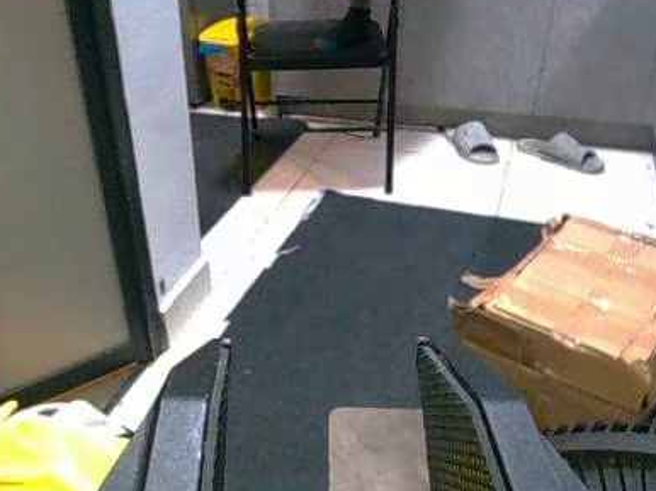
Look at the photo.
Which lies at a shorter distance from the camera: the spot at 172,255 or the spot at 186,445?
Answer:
The spot at 186,445.
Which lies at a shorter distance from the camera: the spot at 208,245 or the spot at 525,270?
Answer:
The spot at 525,270.
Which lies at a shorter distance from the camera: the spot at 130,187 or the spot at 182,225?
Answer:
The spot at 130,187.
